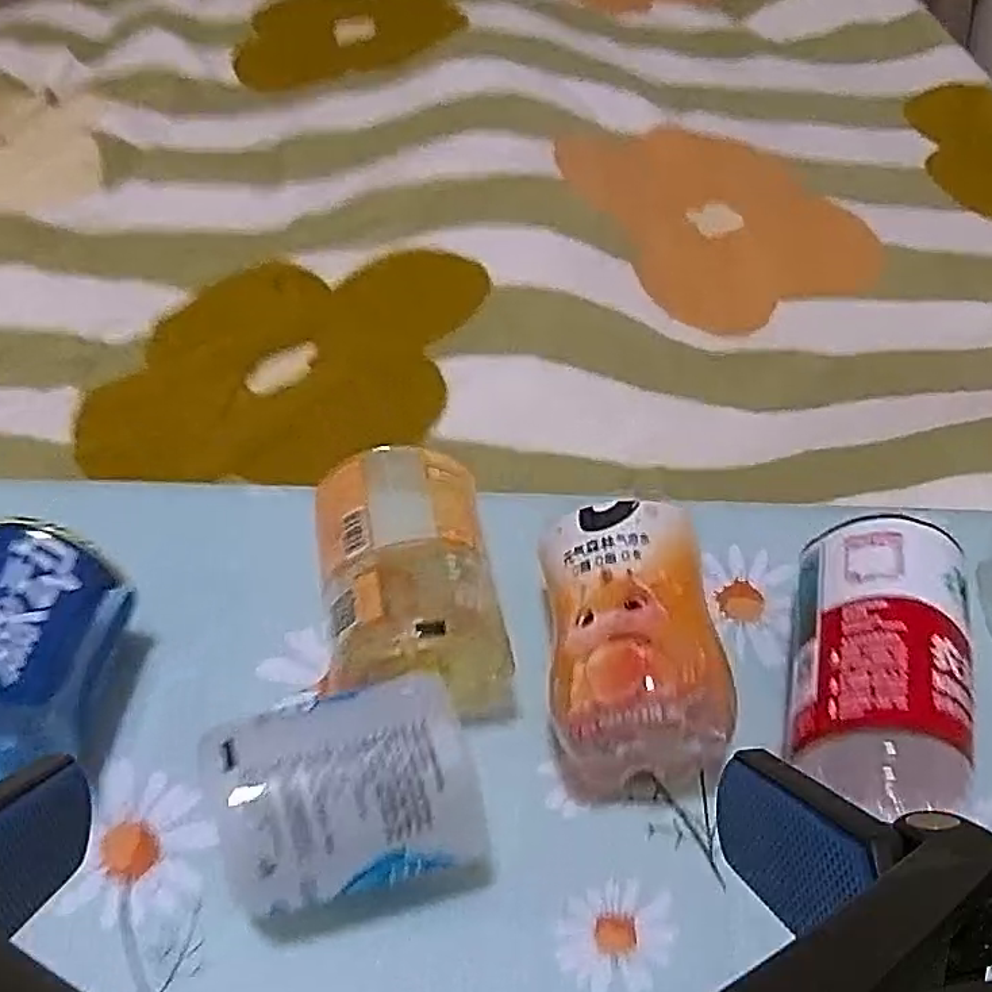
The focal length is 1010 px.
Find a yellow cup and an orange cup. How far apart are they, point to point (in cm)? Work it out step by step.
Yellow cup: at (404, 572), depth ≈ 31.6 cm
Orange cup: at (634, 646), depth ≈ 29.6 cm
Gap across the image ≈ 7.2 cm
Depth gap = 31.6 − 29.6 = 2.0 cm
Total distance = √(gap across the image² + depth gap²) = √(7.2² + 2.0²) = 7.5 cm
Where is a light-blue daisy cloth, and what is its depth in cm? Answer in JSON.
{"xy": [614, 950], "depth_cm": 29.3}
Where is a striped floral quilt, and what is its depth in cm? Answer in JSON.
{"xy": [425, 193], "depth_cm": 78.5}
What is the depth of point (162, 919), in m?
0.30
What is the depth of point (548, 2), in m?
1.03
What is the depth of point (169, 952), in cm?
29.5
